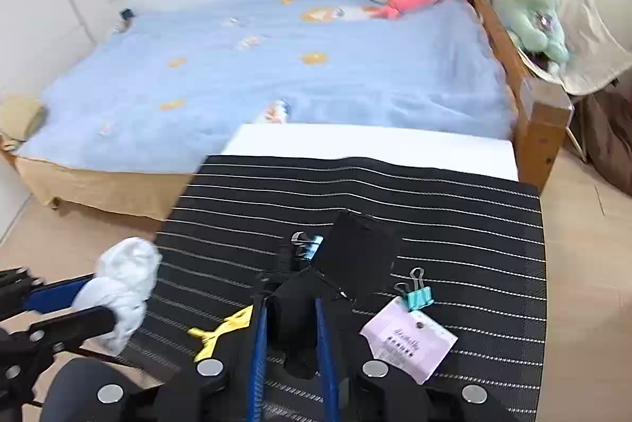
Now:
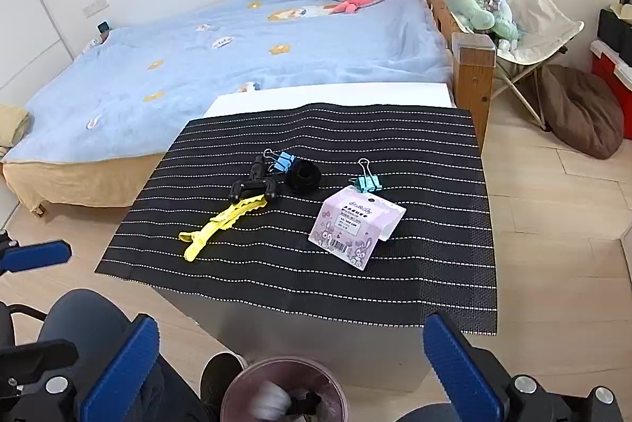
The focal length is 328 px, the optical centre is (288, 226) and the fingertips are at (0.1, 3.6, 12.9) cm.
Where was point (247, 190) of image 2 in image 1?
[271, 285]
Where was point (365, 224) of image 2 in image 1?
[410, 366]
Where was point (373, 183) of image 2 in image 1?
[423, 299]
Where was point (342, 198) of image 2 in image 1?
[386, 322]
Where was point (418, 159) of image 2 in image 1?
[475, 262]
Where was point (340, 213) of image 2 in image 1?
[383, 346]
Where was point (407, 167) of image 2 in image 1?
[463, 273]
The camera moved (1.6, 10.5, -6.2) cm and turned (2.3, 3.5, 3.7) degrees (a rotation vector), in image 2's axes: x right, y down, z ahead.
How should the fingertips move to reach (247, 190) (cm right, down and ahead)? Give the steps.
In image 1: (271, 285)
Lens distortion: small
Corrected for the turn = (271, 285) rotated by (-2.3, -3.5, -3.7) degrees = (255, 301)
Shift in y = 301 - 190 = 111 px
Pixels from centre = 301 - 226 = 75 px
Depth = (focal length * move down - pixels from centre * move ahead) / shift = (328 * 10.5 - 75 * (-6.2)) / 111 = (3444 - (-465)) / 111 = 3909 / 111 = 35.2 cm
Right of the camera = (x - centre x) * depth / focal length = (247 - 288) * 35.2 / 328 = -4.4 cm
Down from the camera = (y - centre y) * depth / focal length = (190 - 226) * 35.2 / 328 = -3.9 cm
From the fingertips = (right, down, depth) - fingertips = (-4.4, -3.9, 35.2) - (0.1, 3.6, 12.9) = (-4.5, -7.5, 22.3) cm
Between the fingers? no
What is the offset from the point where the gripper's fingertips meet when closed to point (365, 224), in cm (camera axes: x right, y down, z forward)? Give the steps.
In image 1: (410, 366)
Lens distortion: too large to triangulate
Estimated depth: about 27.2 cm
Right of the camera = (x - centre x) * depth / focal length = (365 - 288) * 27.2 / 328 = 6.4 cm
Down from the camera = (y - centre y) * depth / focal length = (224 - 226) * 27.2 / 328 = -0.2 cm
From the fingertips = (right, down, depth) - fingertips = (6.4, -0.2, 27.2) - (0.1, 3.6, 12.9) = (6.3, -3.8, 14.3) cm
Between the fingers? no
